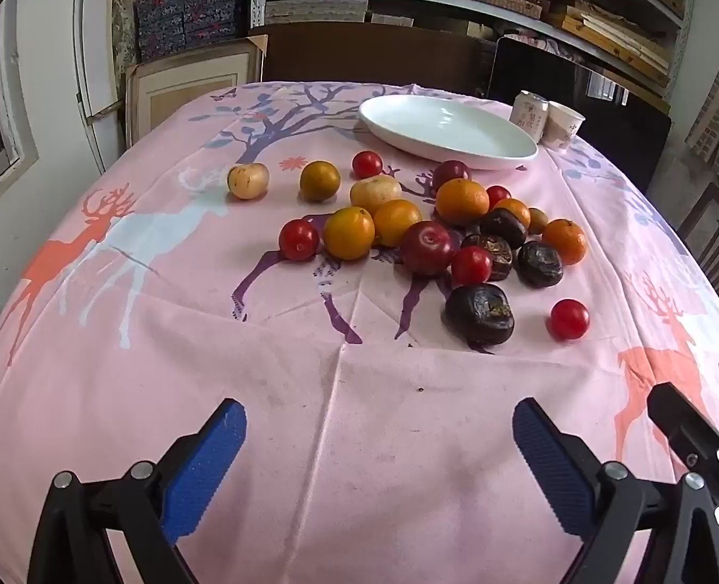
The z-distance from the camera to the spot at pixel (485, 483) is 137mm.
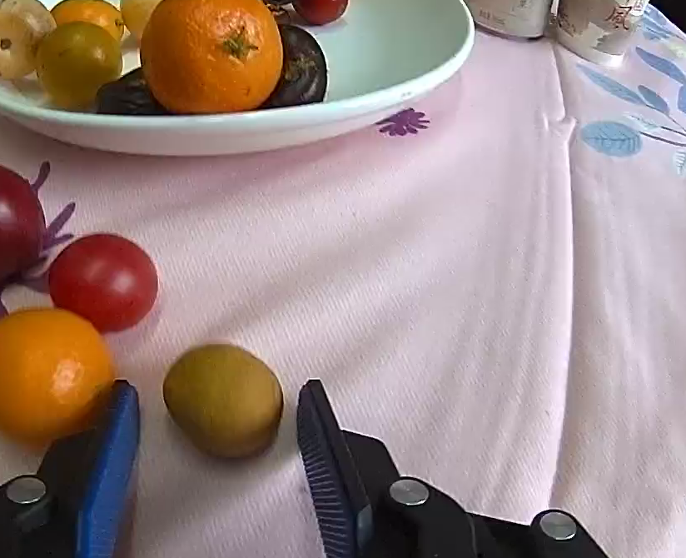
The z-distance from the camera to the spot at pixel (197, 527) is 108mm.
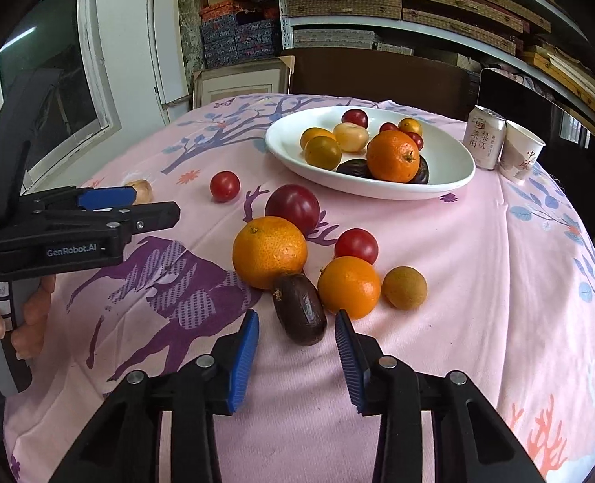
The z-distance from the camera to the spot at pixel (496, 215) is 198mm.
